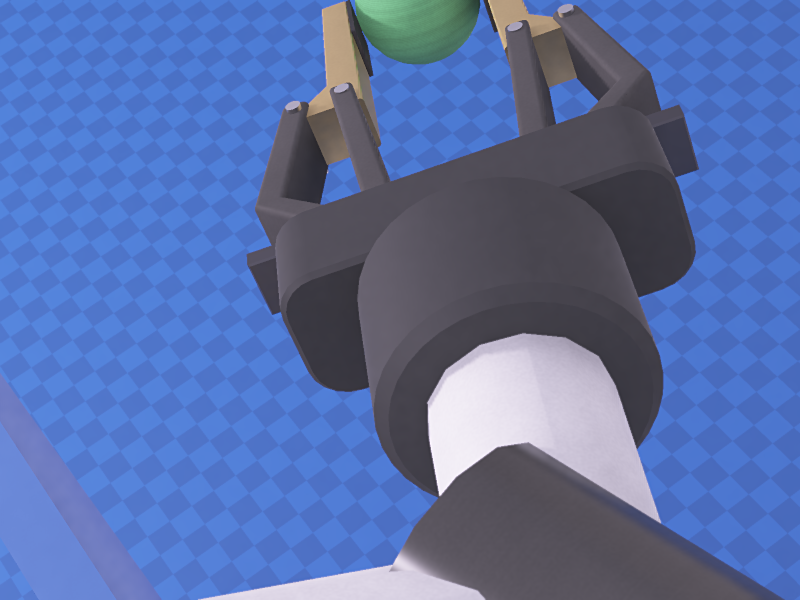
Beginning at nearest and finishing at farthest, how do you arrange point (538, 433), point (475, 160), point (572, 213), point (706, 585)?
point (706, 585) → point (538, 433) → point (572, 213) → point (475, 160)

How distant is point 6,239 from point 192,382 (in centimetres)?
32.2

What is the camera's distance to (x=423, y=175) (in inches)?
16.67

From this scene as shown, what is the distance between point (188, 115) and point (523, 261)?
5.425 feet

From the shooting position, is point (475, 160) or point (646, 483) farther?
point (475, 160)

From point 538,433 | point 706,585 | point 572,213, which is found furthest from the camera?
point 572,213

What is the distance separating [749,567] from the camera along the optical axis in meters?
1.529

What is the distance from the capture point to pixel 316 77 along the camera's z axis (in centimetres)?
197.7

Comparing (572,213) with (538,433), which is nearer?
(538,433)

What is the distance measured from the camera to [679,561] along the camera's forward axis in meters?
0.301

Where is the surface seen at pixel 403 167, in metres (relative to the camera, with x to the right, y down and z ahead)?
(0.004, -0.146, 1.874)

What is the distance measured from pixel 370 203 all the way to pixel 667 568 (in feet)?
0.499

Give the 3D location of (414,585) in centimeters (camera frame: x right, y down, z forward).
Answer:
(0.3, 5.1, 30.3)

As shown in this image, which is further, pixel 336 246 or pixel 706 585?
pixel 336 246

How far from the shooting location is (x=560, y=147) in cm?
41.3

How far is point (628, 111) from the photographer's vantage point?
41.9cm

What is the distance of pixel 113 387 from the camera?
1779 mm

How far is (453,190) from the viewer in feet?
1.281

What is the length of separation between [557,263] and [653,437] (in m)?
1.282

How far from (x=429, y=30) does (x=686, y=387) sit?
1168mm

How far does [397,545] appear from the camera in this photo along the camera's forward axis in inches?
63.37

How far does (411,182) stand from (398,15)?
114 mm

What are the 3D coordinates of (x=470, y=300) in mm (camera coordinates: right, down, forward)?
(15, 0, 358)
